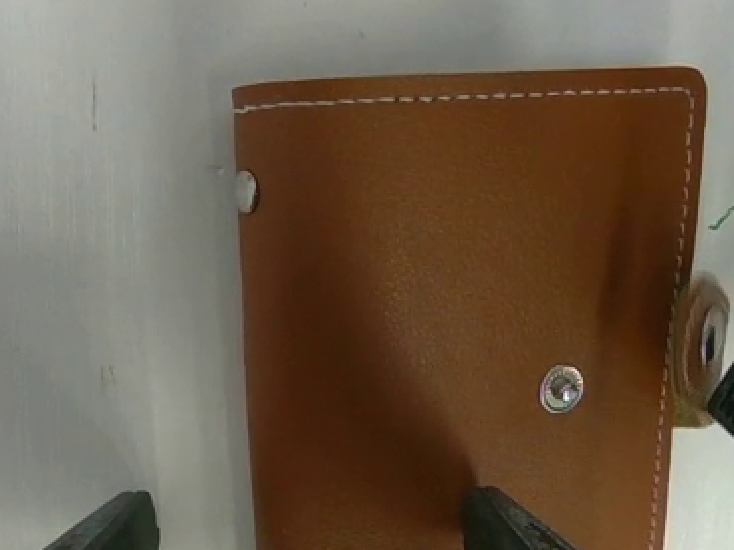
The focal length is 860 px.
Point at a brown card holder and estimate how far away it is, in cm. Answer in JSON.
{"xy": [469, 219], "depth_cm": 13.6}
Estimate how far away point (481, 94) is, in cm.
13.1
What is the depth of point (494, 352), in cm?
14.4
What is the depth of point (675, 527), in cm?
18.4
